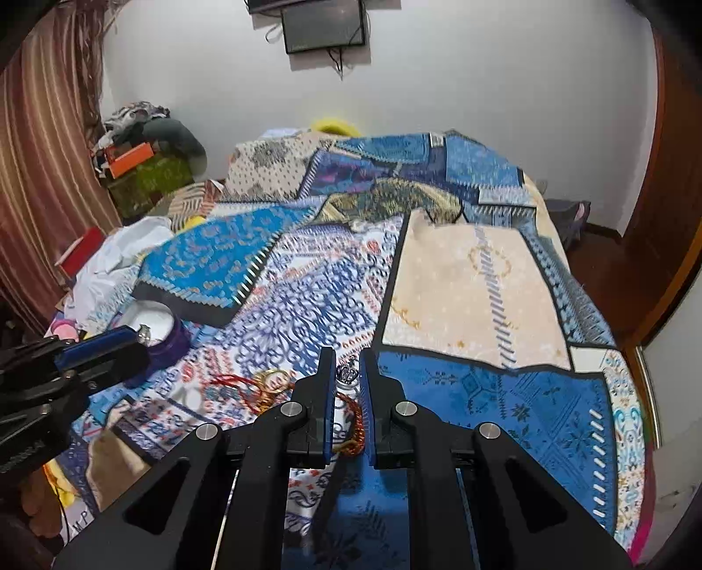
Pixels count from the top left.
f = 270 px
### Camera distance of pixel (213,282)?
Looking through the camera, pixel (213,282) is about 31.4 centimetres away.

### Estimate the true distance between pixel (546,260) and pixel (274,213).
The direct distance between pixel (546,260) and pixel (274,213) works out to 42.7 centimetres.

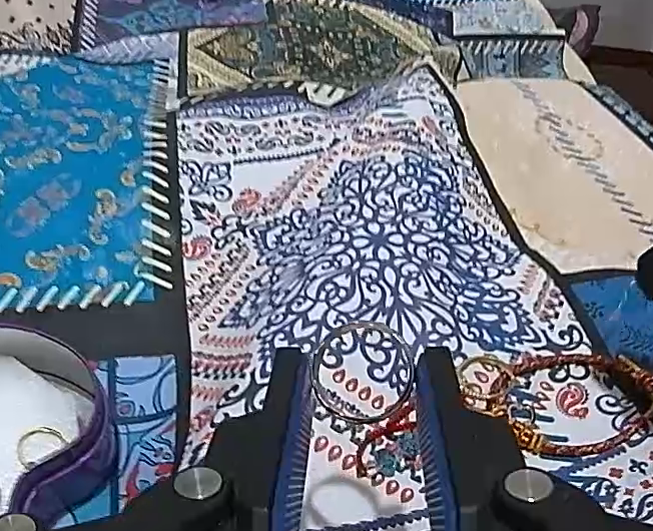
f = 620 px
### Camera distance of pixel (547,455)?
Looking through the camera, pixel (547,455) is about 18.9 centimetres away.

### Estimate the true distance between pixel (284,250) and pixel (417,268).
The direct distance between pixel (284,250) and pixel (417,268) works out to 6.2 centimetres.

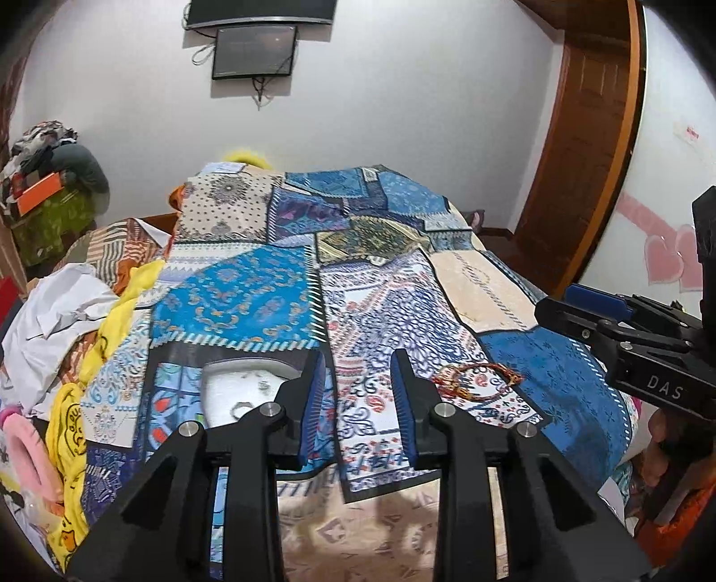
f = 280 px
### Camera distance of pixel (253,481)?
Looking through the camera, pixel (253,481) is about 5.1 centimetres away.

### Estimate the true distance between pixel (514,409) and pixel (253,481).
The direct distance between pixel (514,409) and pixel (253,481) works out to 22.5 centimetres.

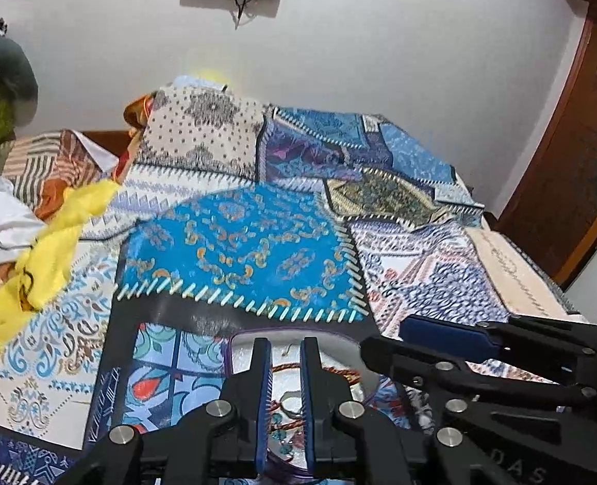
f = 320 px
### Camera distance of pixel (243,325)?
Looking through the camera, pixel (243,325) is about 23.0 centimetres away.

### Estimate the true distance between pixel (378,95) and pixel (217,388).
The direct distance between pixel (378,95) and pixel (217,388) works out to 159.4 centimetres.

